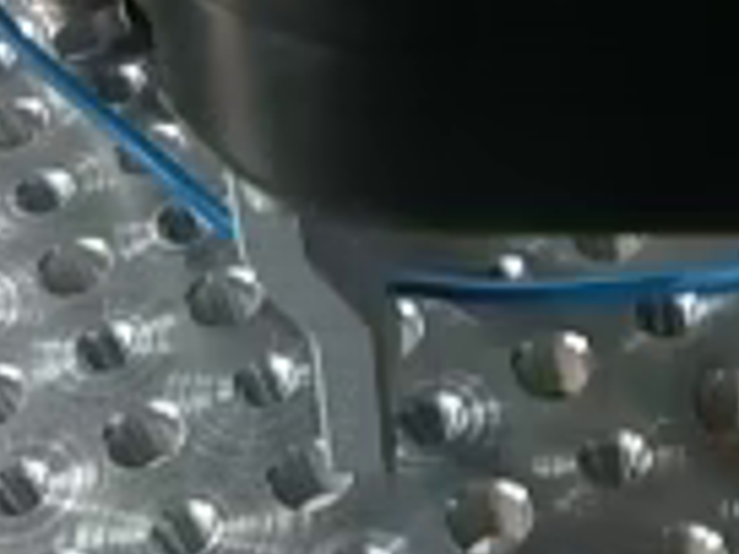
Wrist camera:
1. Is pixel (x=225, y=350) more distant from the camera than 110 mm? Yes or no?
Yes
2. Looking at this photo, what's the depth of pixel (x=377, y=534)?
It's roughly 166 mm from the lens.
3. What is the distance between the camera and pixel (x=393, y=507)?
Somewhere near 168 mm.
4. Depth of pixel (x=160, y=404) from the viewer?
Somewhere near 183 mm.
